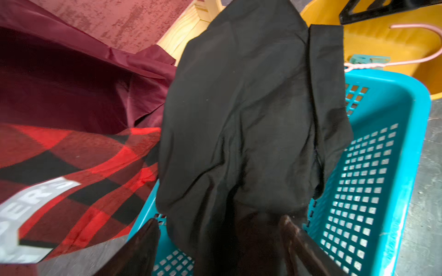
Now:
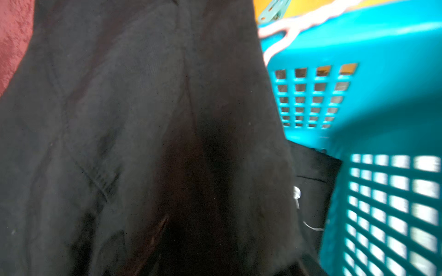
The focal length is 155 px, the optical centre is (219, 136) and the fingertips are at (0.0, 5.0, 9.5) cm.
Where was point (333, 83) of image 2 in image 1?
[356, 95]
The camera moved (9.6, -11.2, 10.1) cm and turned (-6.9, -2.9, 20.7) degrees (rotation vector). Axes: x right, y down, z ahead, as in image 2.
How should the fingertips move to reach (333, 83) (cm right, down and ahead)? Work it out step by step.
Same point in image 1: (356, 95)
Lens distortion: small
With the camera's turn undone = (356, 95) rotated by (6.9, 2.9, -20.7) degrees = (350, 19)
Disparity in y = 19 − 83 = -64 px
Pixels from centre = 19 − 136 = -117 px
Depth = (focal length × move down − pixels from centre × move ahead) ÷ disparity = (155 × (-11.2) − (-117) × 10.1) ÷ (-64) = (-1736 − (-1181.7)) ÷ (-64) = -554.3 ÷ (-64) = 8.7 cm
Right of the camera ≈ 6.5 cm
Down from the camera ≈ -2.8 cm
From the fingertips = (right, down, depth) − fingertips = (6.5, -2.8, 8.7) − (0.0, 5.0, 9.5) = (6.5, -7.8, -0.8) cm
Between the fingers? no
